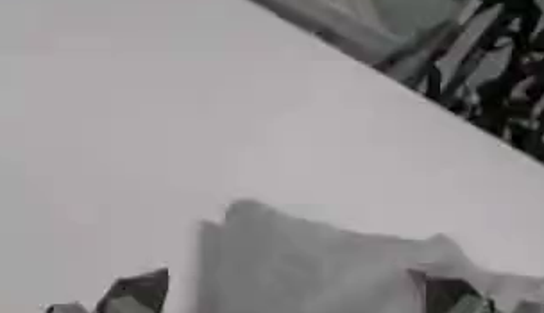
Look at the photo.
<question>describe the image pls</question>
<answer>A blurry wrist-cam view of a piece of grey fabric on a white surface, with dark gripper tips at the bottom edge and something dark and patterned past the surface's edge at top right.</answer>
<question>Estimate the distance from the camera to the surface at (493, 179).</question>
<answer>570 millimetres</answer>
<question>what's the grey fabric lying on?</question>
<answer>a plain white surface</answer>
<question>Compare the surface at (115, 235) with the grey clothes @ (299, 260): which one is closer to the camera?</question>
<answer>The surface at (115, 235)</answer>
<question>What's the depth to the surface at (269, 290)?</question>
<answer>290 millimetres</answer>
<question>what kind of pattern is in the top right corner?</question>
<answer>It's an irregular, blotchy mix of black and pale grey-green.</answer>
